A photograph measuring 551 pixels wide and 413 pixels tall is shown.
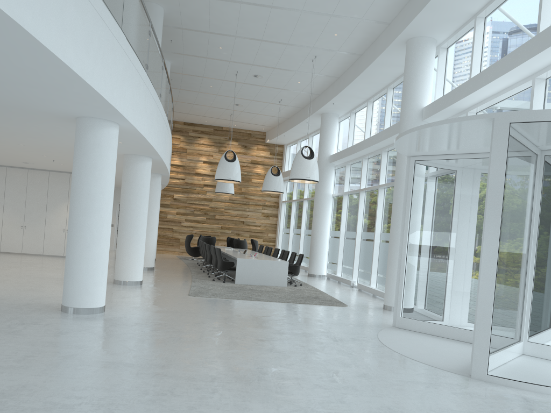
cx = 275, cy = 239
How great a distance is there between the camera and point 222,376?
497 centimetres

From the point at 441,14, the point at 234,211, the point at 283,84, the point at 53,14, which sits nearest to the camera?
the point at 53,14

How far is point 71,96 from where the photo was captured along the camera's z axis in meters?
6.26

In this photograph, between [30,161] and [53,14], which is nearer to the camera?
[53,14]

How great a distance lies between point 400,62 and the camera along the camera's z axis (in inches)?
480

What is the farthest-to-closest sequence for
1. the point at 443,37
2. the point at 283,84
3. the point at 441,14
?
the point at 283,84, the point at 443,37, the point at 441,14

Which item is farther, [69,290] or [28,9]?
[69,290]

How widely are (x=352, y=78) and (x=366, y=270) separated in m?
5.83

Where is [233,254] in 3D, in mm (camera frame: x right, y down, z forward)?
(-1315, 476, 15044)

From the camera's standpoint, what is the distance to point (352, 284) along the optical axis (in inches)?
599

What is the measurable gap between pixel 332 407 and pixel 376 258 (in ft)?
33.3

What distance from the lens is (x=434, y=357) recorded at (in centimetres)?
661

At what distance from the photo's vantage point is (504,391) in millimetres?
5277

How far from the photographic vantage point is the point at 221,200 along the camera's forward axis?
2448 centimetres

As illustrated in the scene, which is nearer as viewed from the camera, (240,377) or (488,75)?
(240,377)

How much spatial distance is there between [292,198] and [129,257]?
13.0 meters

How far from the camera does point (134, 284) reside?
11373 millimetres

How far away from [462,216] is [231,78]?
10.9 meters

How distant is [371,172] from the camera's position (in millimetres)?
15285

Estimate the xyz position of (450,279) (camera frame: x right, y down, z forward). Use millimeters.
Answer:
(2971, 676, 8094)

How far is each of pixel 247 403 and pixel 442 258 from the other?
203 inches

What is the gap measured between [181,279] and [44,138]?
5.25 meters

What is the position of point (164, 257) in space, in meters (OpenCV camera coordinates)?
(-5.03, 0.81, 21.71)
